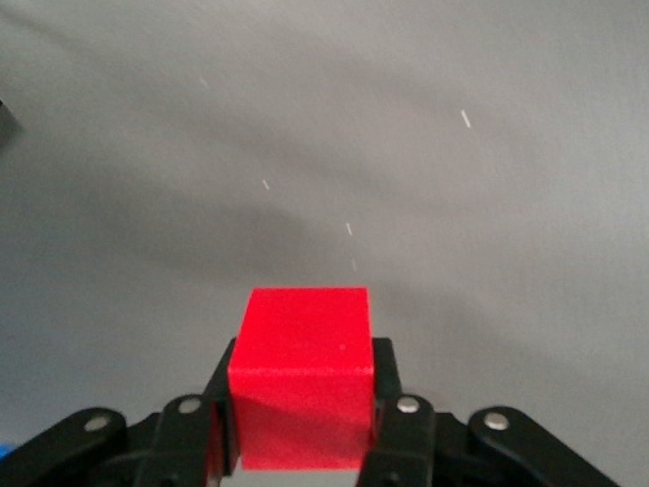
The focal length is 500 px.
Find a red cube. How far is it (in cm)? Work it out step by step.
Pixel: (301, 357)
Edges: (301, 288), (301, 469)
Size in pixels = 469 - 288 = 181 px
True size ≈ 4.7 cm
Depth = focal length × true size / size in pixels = 500 × 4.7 / 181 = 13.0 cm
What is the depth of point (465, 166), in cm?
21.3
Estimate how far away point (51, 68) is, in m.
0.236
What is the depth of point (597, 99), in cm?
19.7
